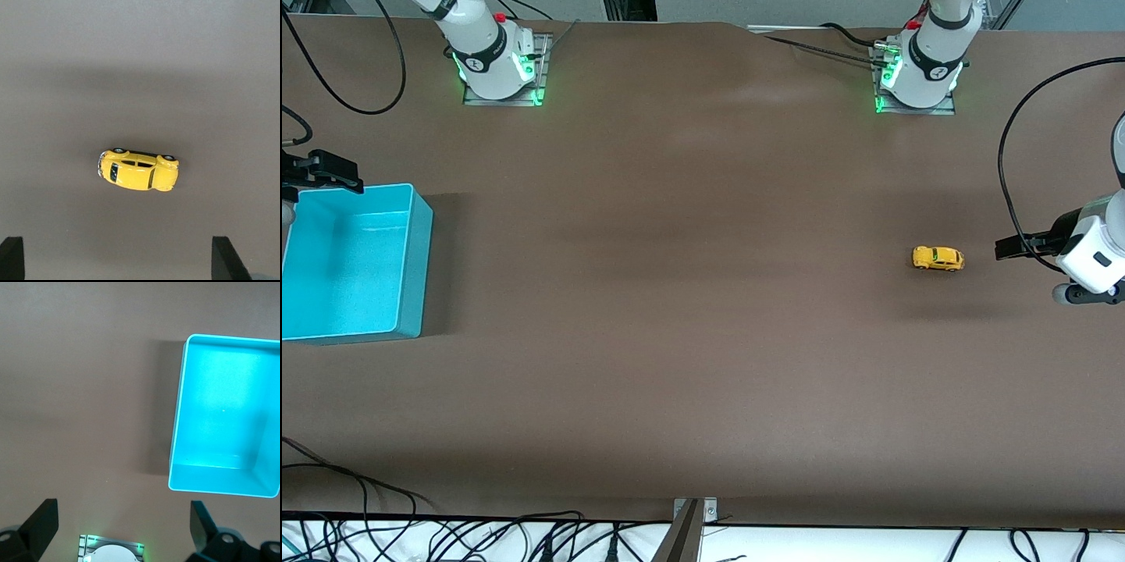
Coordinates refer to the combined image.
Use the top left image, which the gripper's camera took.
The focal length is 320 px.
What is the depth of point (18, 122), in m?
0.433
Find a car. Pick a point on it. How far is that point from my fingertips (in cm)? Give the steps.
Where the fingertips would meet: pixel (119, 242), depth ≈ 16.4 cm
Car: pixel (138, 170), depth ≈ 41.2 cm
Ahead = object depth - fingertip depth = 41.2 - 16.4 = 24.8 cm
Right of the fingertips ≈ 1.0 cm
Down from the fingertips ≈ -0.1 cm
Distance = √(ahead² + right² + down²) = √(24.8² + 1.0² + (-0.1)²) = 24.8 cm
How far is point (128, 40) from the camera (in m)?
0.398
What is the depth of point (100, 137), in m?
0.438
